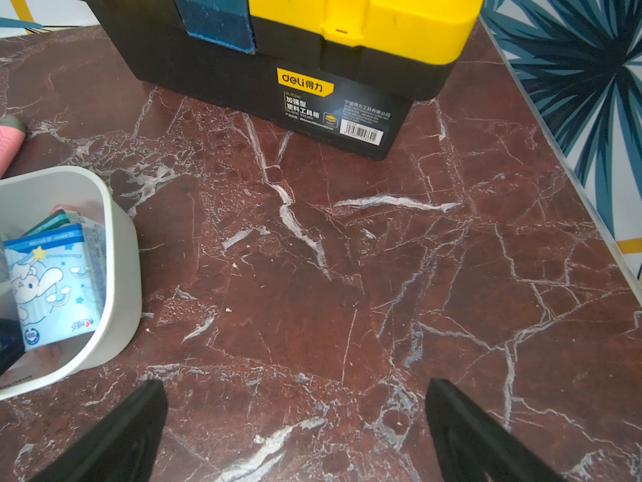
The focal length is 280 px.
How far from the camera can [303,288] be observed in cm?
26.5

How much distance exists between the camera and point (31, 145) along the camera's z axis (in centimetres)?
29.5

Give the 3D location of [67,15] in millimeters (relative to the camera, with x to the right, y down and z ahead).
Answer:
(-381, -315, 371)

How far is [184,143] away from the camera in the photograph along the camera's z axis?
308 mm

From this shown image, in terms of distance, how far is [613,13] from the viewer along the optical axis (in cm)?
31.9

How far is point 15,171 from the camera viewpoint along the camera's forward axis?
0.926ft

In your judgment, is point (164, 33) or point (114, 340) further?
point (164, 33)

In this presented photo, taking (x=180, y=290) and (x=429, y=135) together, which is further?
(x=429, y=135)

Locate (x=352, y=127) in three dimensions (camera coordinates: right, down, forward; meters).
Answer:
(0.029, -0.105, 0.275)

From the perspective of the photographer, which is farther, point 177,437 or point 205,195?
point 205,195

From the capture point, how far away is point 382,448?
0.751 feet

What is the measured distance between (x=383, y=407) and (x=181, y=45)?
356mm

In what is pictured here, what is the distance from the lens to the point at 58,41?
350mm

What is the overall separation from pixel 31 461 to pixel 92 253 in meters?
0.169

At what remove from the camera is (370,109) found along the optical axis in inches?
9.81

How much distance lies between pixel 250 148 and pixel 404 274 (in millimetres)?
210

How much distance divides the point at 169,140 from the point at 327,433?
32.5cm

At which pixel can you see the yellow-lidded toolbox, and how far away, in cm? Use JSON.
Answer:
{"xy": [333, 17], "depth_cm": 18.2}
